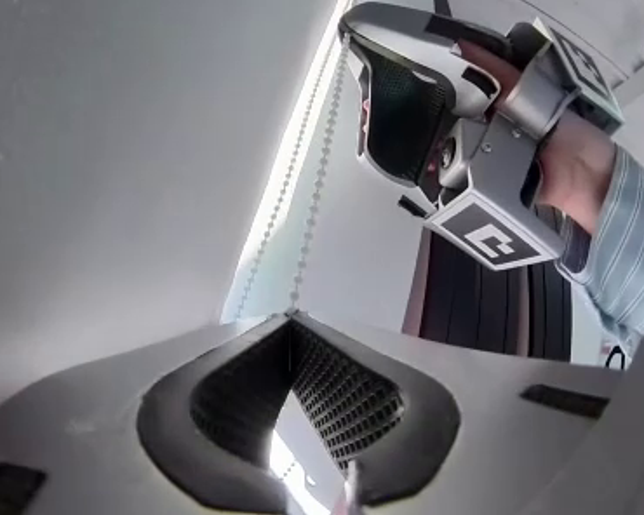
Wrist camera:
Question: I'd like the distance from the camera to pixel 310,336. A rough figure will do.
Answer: 101 mm

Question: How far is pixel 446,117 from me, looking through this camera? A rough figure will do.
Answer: 134 mm

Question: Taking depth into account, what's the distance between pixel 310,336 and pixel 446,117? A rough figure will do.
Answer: 137 mm

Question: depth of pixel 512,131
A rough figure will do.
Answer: 99 mm

